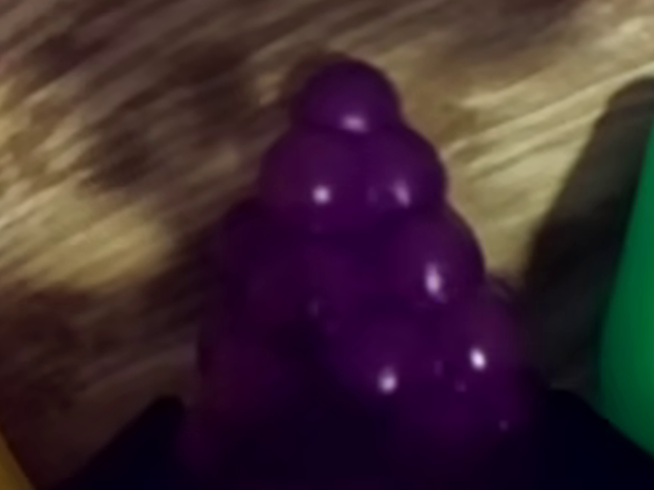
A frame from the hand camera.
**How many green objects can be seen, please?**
There is one green object.

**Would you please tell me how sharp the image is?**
Blurry and soft.

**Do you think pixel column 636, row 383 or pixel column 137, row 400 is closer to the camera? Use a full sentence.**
In the depth comparison of pixel column 636, row 383 and pixel column 137, row 400, the closer one is pixel column 636, row 383.

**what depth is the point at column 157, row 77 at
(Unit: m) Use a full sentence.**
The point at column 157, row 77 has a depth from the camera of 0.139m.

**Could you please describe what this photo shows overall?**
A shiny, bumpy object shaped like a bunch of grapes stands out against a surface streaked with brown and tan, like wood grain. Part of a smooth green object shows at the right edge, and a bit of something yellow-orange shows at the lower left. Dark shapes lie along the bottom of the view.

